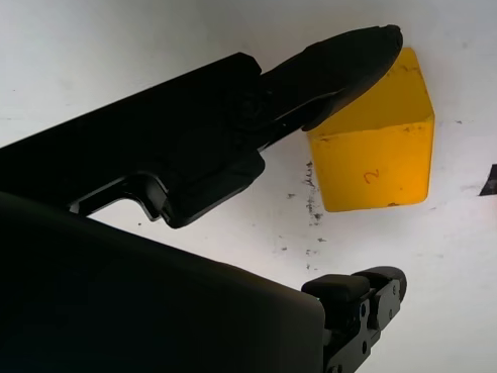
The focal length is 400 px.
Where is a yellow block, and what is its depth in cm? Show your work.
Pixel: (373, 150)
Endpoints: (311, 147), (434, 120)
Size in pixels = sqrt((434 - 311)^2 + (147 - 120)^2) = 126 px
Physical size ≈ 4.5 cm
Depth = focal length * physical size / size in pixels = 400 * 4.5 / 126 = 14.3 cm
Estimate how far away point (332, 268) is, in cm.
32.6
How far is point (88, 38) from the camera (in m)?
0.17
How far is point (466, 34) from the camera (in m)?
0.17
